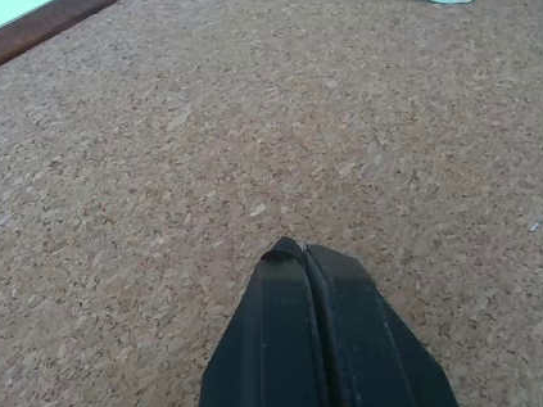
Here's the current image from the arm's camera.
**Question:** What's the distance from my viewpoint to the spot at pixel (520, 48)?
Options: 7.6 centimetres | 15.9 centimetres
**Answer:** 15.9 centimetres

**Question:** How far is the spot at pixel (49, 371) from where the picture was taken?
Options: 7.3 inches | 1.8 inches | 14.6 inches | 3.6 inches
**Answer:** 3.6 inches

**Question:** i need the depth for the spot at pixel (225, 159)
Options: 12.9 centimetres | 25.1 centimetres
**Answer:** 12.9 centimetres

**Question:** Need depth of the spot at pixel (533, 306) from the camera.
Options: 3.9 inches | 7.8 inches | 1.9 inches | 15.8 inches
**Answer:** 3.9 inches

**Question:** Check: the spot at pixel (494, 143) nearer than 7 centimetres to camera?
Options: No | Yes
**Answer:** No

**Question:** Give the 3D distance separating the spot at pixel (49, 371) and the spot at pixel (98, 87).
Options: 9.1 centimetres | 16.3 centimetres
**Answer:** 9.1 centimetres

